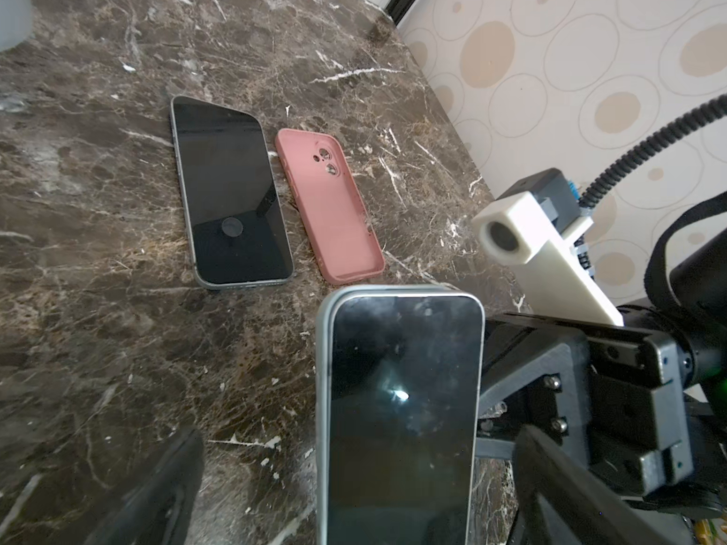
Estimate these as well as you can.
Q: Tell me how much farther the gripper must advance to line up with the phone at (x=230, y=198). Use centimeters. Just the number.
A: 17.1
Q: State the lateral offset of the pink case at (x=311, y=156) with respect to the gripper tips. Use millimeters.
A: 41 left
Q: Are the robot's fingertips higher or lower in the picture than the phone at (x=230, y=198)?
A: lower
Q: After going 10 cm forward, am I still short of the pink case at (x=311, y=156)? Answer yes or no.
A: yes
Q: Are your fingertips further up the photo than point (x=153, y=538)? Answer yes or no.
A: yes
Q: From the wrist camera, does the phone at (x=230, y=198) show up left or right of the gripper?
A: left
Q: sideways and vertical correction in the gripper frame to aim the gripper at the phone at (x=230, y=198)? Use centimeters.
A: 9.1 left, 2.6 up
